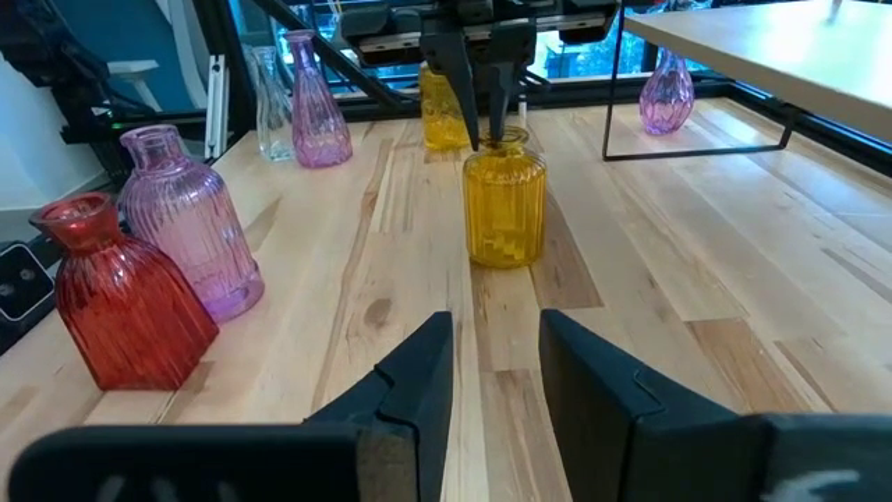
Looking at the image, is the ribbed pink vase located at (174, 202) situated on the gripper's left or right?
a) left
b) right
a) left
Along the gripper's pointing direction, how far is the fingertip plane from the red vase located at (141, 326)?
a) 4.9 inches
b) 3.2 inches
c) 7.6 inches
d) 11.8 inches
a) 4.9 inches
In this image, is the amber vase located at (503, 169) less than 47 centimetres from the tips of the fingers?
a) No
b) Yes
b) Yes
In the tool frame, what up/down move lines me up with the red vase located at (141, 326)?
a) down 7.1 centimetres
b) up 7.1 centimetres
a) down 7.1 centimetres
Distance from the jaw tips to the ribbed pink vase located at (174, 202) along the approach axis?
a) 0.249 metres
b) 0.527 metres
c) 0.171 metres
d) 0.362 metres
c) 0.171 metres
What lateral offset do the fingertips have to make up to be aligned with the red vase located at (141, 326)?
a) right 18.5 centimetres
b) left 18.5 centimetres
b) left 18.5 centimetres
